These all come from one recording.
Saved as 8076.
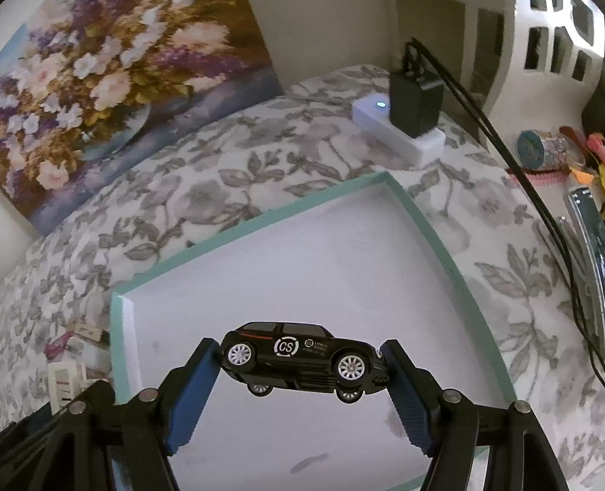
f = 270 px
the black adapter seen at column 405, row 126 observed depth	242 millimetres
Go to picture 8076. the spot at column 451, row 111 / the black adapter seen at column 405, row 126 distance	187 millimetres
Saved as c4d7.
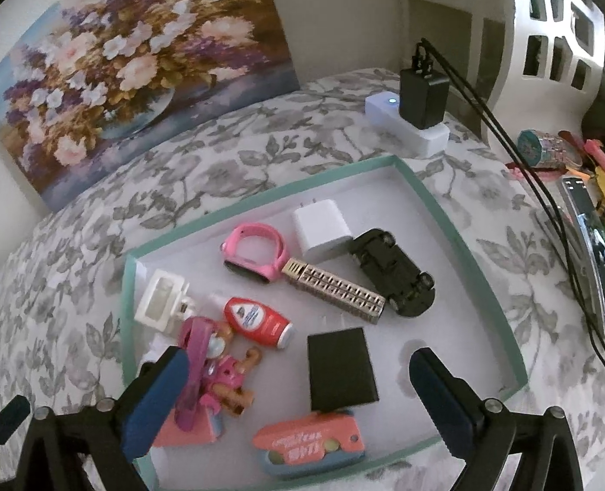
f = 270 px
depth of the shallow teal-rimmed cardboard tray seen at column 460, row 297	184 millimetres
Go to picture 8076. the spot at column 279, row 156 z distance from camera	303 millimetres
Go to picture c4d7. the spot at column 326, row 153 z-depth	301 millimetres
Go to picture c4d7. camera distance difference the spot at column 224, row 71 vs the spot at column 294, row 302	148 millimetres
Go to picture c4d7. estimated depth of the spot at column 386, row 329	183 millimetres
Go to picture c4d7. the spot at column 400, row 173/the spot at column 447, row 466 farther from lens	the spot at column 400, row 173
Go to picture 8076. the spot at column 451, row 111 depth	338 millimetres
